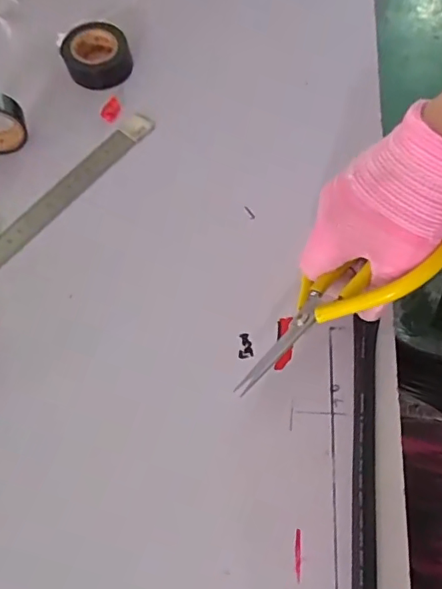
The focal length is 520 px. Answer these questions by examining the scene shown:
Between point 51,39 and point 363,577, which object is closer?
point 363,577

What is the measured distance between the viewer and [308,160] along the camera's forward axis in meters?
0.532

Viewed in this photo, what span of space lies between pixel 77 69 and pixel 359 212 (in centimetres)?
28.3

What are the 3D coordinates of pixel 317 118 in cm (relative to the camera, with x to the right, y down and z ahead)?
(9.1, -15.7, 50.4)

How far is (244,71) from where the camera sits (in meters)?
0.506

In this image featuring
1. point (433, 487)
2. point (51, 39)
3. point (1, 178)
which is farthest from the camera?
point (51, 39)

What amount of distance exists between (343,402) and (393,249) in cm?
10.2

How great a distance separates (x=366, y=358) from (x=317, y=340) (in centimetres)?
3.5

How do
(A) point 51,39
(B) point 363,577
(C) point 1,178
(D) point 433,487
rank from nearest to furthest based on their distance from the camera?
(B) point 363,577 → (D) point 433,487 → (C) point 1,178 → (A) point 51,39

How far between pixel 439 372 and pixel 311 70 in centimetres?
57.4

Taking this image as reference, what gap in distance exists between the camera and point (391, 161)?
0.280 meters

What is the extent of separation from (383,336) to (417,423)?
11.8cm

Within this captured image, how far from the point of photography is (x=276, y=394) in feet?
1.086

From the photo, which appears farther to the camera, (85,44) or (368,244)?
(85,44)

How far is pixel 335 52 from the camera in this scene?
0.462 metres

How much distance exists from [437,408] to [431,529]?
1.925 feet

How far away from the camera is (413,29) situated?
1.476m

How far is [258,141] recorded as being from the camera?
21.22 inches

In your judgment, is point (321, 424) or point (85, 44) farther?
point (85, 44)

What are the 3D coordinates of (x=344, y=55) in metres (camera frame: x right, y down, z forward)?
(0.104, -0.193, 0.460)

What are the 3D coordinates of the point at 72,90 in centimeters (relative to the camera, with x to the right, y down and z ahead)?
(-11.9, -16.2, 47.8)

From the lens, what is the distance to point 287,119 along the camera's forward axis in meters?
0.516

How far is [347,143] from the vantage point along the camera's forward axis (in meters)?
0.504
